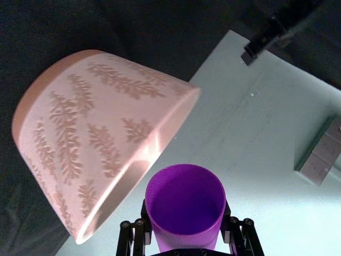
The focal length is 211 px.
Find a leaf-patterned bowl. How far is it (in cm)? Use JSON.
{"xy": [101, 133], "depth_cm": 10.3}
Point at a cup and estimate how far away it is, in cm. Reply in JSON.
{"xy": [185, 205], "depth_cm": 16.5}
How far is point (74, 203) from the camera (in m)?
0.106
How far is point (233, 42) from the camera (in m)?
0.862
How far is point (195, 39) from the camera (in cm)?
34.9
